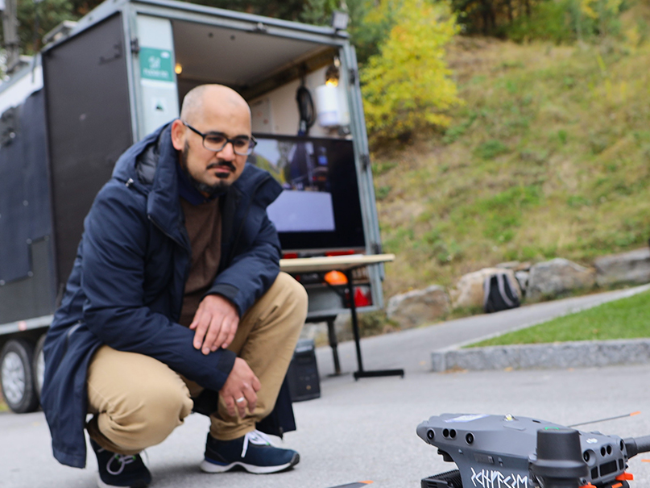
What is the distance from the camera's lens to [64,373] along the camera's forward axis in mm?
3009

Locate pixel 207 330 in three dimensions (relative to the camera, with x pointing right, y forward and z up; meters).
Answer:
(-0.39, 2.89, -0.29)

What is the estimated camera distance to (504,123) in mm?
19425

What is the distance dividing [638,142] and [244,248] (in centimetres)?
1481

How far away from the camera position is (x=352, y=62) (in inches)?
310

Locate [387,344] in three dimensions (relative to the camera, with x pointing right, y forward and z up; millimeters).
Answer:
(761, 10679, -1227)

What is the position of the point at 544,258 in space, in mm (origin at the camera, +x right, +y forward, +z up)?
(3329, 13178, -215)

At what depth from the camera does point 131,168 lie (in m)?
3.06

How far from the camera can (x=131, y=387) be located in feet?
9.46

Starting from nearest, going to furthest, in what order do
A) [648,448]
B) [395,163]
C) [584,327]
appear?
1. [648,448]
2. [584,327]
3. [395,163]

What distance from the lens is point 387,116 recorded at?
19.9 m

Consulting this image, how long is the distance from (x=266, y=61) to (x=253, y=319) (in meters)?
5.52

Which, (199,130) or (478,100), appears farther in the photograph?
(478,100)

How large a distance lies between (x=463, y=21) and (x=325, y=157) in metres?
21.4

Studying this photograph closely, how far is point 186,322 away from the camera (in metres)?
3.18

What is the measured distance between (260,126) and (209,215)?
595 cm

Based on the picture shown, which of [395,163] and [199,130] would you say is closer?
[199,130]

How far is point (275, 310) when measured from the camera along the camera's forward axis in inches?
128

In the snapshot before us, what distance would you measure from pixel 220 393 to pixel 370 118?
17.4 m

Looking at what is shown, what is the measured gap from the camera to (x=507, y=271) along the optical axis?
12.7m

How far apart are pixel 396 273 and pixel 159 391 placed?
12.0 metres

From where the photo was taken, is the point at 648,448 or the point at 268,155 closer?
the point at 648,448

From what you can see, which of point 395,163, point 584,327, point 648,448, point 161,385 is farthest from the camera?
point 395,163
